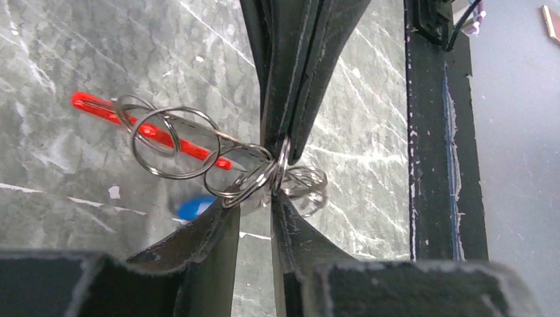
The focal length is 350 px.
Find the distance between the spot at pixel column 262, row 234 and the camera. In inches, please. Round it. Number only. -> 9
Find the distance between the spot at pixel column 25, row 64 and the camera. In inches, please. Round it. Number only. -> 7
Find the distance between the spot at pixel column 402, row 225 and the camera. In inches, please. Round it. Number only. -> 13
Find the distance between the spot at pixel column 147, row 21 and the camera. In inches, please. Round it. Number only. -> 9
